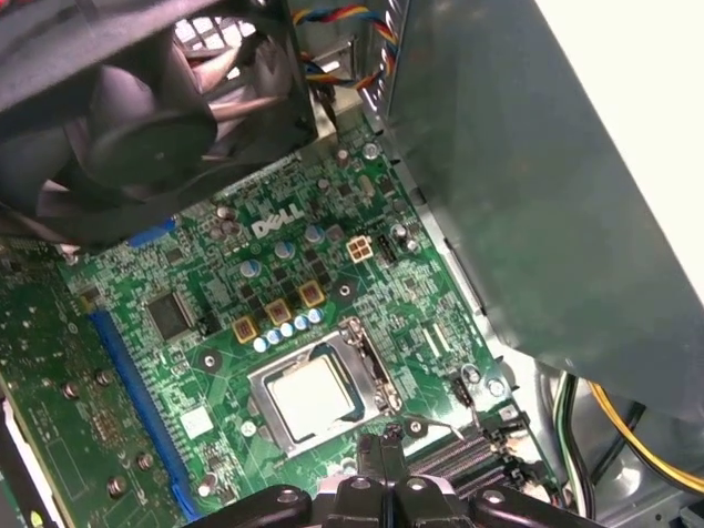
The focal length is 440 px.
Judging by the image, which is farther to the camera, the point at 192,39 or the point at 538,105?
the point at 192,39

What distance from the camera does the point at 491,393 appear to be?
0.215 m

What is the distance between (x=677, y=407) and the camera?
99 millimetres

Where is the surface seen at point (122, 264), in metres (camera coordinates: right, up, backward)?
(-0.115, 0.000, -0.218)

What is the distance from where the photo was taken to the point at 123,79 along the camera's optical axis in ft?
0.343

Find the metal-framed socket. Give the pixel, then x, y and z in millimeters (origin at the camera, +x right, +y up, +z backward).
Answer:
(380, 371), at (14, -52, -212)

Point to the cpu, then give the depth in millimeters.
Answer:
(308,395), 209 millimeters

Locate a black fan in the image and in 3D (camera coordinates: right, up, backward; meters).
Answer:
(142, 131), at (-0.052, 0.033, -0.109)

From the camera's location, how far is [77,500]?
147 millimetres

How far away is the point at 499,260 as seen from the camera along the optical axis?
16.8 centimetres

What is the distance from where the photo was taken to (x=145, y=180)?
13.2 cm

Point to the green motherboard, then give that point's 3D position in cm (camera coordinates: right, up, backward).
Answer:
(330,264), at (-1.0, 0.0, -21.9)

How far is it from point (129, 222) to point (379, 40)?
11.3cm

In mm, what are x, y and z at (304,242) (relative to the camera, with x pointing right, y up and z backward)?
(-24, 11, -219)

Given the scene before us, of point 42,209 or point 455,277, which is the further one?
point 455,277

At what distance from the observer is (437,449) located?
212mm

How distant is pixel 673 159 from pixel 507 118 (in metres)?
0.041

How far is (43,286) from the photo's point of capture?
185 mm

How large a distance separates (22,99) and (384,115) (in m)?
0.171

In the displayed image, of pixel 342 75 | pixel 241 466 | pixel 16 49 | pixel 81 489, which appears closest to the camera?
pixel 16 49

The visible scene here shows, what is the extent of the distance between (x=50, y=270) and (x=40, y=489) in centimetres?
9.4
